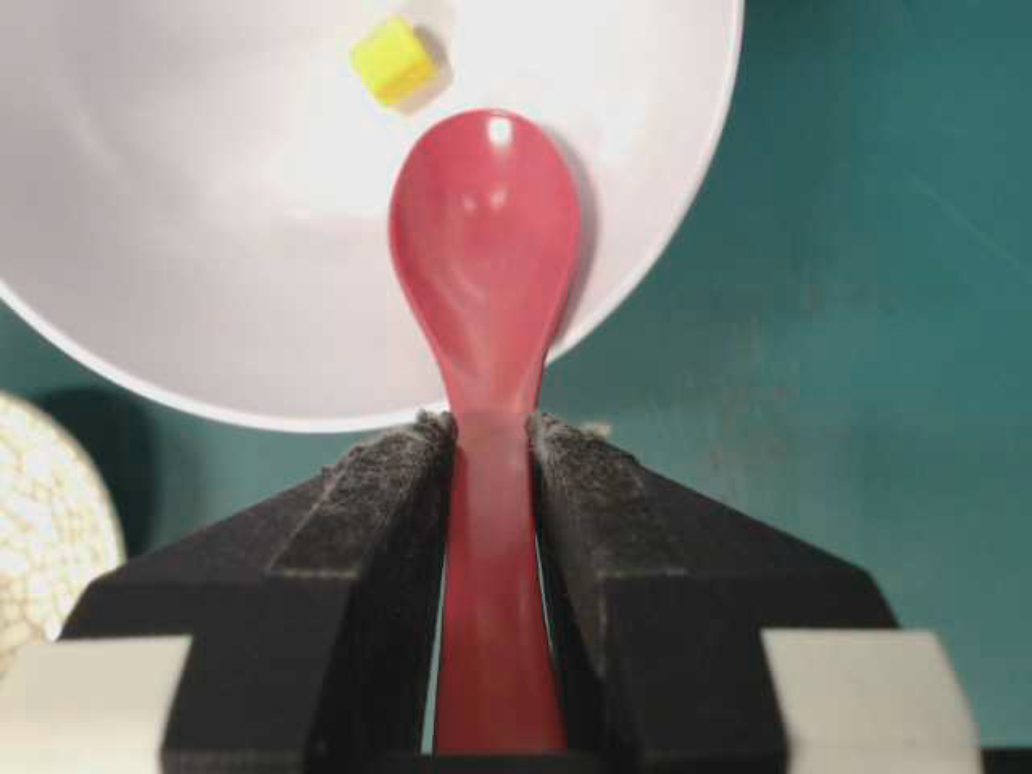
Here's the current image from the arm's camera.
[request] The bowl at pixel (195, 242) — depth? Report lengths in centimetres. Roughly is fine. Number only.
[reply] 23
[request] Is the block at pixel (395, 62) more than 3 cm wide, edge to edge?
[reply] No
